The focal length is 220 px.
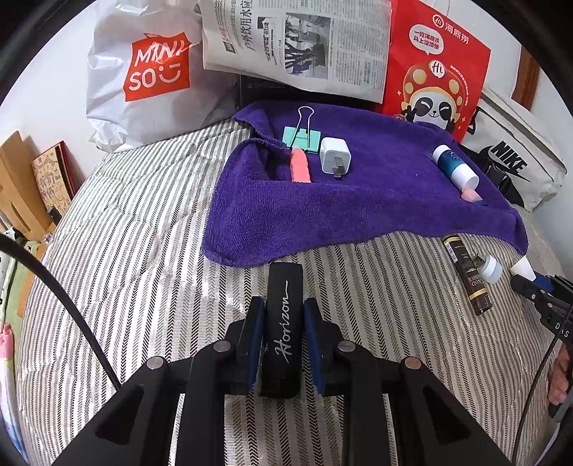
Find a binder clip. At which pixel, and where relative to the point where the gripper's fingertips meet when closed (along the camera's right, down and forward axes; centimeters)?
(302, 135), offset (2.2, -16.1, 9.1)

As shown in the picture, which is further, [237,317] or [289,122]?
[289,122]

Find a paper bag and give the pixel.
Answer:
(433,68)

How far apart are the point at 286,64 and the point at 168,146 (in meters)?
0.189

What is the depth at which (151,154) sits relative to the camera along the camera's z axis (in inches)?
9.18

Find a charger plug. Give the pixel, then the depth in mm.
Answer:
(335, 157), 188 mm

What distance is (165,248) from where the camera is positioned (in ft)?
0.489

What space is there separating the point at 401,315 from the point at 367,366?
77 millimetres

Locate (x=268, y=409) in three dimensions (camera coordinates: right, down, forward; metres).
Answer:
(-0.007, 0.082, 0.091)

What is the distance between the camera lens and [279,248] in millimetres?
148

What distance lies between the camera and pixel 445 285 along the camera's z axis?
0.139 metres

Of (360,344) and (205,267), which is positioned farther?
(205,267)

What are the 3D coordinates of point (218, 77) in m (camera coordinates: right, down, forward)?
(-0.085, -0.229, 0.219)

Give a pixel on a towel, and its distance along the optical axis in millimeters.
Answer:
[358,201], 141 millimeters

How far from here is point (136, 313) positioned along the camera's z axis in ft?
0.380

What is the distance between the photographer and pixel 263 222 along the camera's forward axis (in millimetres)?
139

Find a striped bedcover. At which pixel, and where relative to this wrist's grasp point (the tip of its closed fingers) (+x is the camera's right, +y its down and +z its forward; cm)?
[125,258], offset (-12.2, -2.7, 1.0)

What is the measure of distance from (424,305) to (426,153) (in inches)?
10.80

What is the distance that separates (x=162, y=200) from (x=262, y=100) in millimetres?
192

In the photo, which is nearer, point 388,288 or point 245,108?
point 388,288

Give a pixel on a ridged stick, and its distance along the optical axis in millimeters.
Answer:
[300, 166], 188 millimeters

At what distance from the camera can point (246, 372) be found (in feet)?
0.227

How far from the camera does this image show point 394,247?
0.518ft
